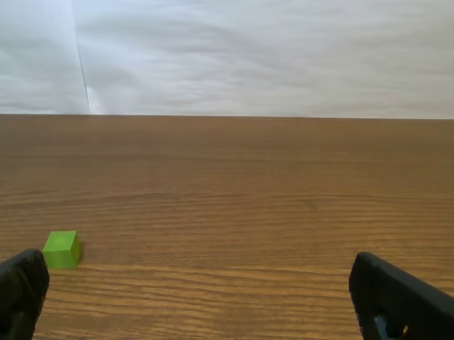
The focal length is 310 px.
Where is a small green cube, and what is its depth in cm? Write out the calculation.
Position in the image: (62, 246)
Endpoints: (61, 231), (61, 267)
Apparent size = 267 − 231 = 36 px
Physical size ≈ 3.5 cm
Depth = focal length × physical size / apparent size = 310 × 3.5 / 36 = 30.1 cm
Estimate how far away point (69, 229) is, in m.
0.355
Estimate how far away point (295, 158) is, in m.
0.496
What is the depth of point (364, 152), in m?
0.512
